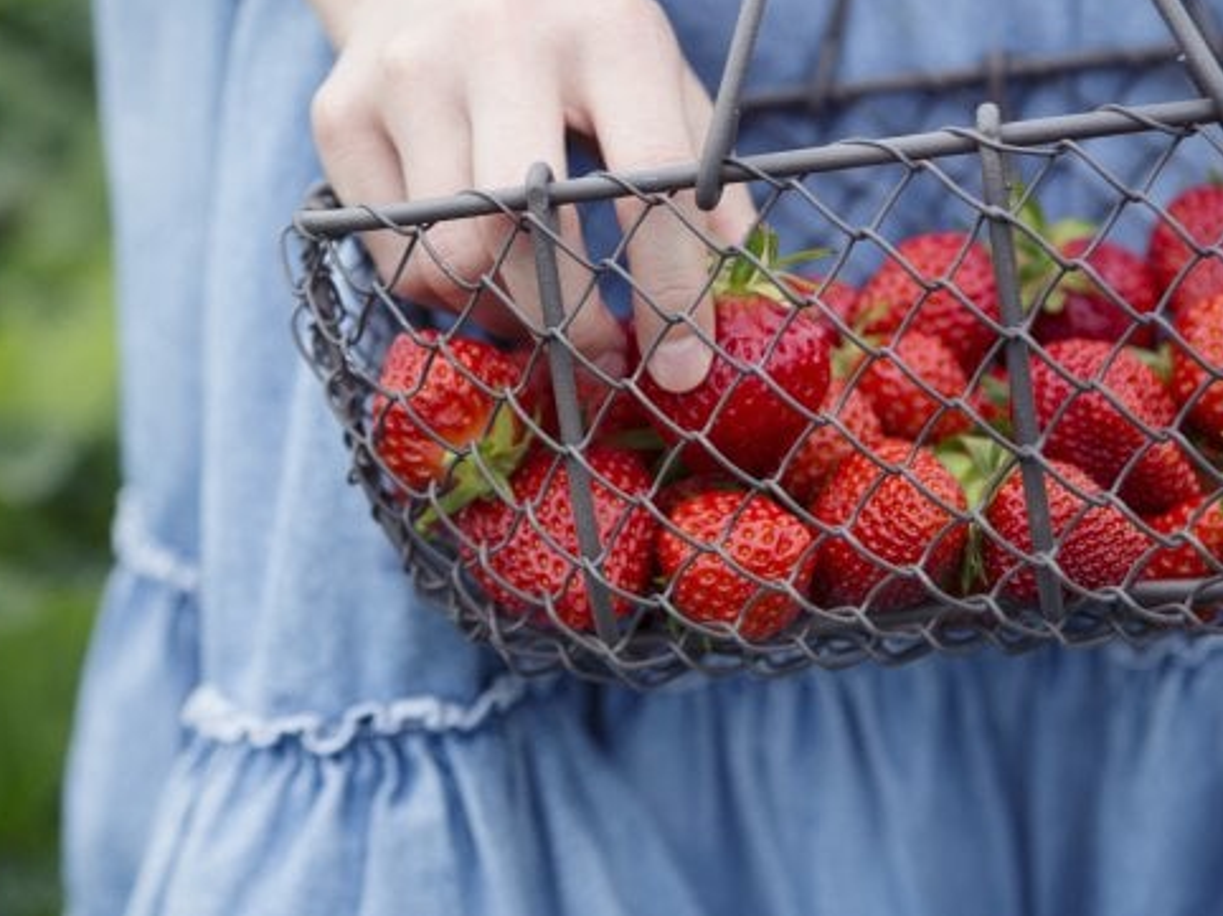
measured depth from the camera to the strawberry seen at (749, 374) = 0.695 m
